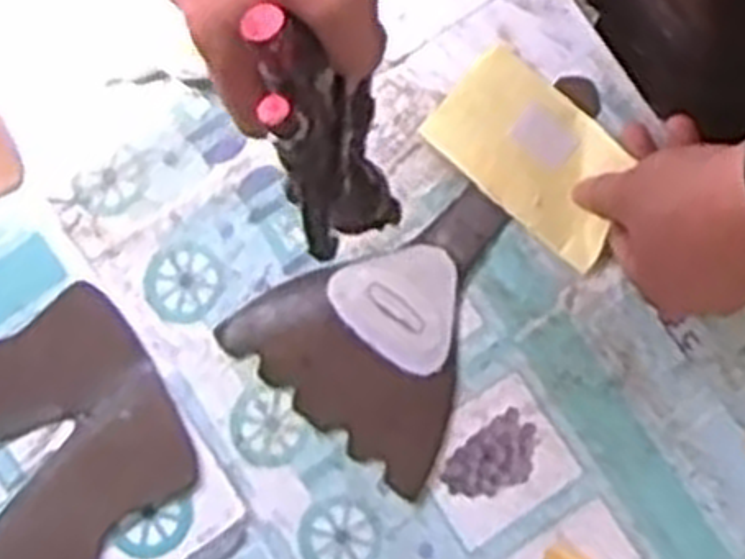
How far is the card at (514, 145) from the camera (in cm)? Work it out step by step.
Edge pixels: (445, 95), (607, 235)
Actual size: about 10.7 cm
Size in pixels = sqrt((607 - 445)^2 + (235 - 95)^2) = 214 px
Focal length: about 1310 px
Distance from the camera = focal length * actual size / size in pixels = 1310 * 10.7 / 214 = 65.5 cm
